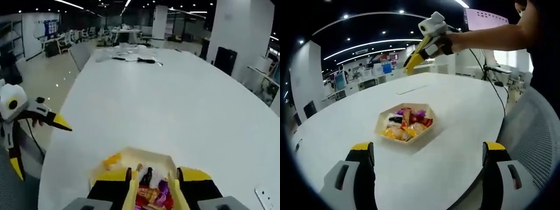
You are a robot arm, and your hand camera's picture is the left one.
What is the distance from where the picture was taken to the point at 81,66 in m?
0.904

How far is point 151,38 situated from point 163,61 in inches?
200.39

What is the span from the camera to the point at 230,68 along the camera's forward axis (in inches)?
82.71

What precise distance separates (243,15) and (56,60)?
5.712 m

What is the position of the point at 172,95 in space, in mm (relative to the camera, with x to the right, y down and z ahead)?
(152, -47, 621)

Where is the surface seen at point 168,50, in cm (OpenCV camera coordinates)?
(34.8, -71.3, 158.1)

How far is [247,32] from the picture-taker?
1586 millimetres

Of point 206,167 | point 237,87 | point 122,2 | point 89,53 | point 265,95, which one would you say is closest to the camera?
point 206,167

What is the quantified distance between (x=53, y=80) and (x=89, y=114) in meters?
3.128

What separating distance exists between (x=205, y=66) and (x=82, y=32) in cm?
627.2

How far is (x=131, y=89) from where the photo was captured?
0.656 m

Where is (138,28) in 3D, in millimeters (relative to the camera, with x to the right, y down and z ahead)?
(-145, -3498, 5381)

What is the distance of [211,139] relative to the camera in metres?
0.396

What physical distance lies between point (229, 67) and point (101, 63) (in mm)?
2351

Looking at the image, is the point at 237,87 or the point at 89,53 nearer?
the point at 237,87

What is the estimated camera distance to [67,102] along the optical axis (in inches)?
21.46

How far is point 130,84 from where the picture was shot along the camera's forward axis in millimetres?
694

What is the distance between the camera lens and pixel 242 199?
204 mm

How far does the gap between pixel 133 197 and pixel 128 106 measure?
0.472 metres

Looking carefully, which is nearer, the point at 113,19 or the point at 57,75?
the point at 57,75

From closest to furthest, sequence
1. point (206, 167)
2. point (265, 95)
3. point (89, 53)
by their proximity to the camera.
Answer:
point (206, 167), point (89, 53), point (265, 95)

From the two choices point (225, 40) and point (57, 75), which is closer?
point (225, 40)

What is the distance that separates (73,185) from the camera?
0.851ft
